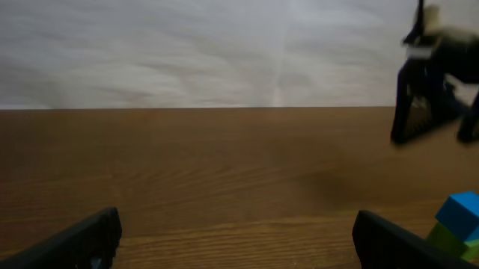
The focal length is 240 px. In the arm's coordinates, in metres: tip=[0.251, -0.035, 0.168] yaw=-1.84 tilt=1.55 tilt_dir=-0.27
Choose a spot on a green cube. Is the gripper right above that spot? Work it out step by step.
Green cube: pixel (448, 240)
Spot straight below the gripper: below the image
Gap right in the image ≈ 0.203 m
Gap up in the image ≈ 0.096 m
Image right, in the arm's axes = (cos(yaw), sin(yaw)) = (cos(-1.84), sin(-1.84)) = (-0.266, -0.964)
Image up, in the arm's axes = (-sin(yaw), cos(yaw)) = (0.964, -0.266)
Move = gap right × image right + gap up × image up = 0.203 × (-0.266, -0.964) + 0.096 × (0.964, -0.266) = (0.039, -0.221) m
Target = tip + move = (0.251, -0.035) + (0.039, -0.221) = (0.290, -0.256) m
Length of the move = √(0.039² + (-0.221)²) = 0.224 m
Lined up (within 0.02 m)? 0.224 ≥ 0.02, so no
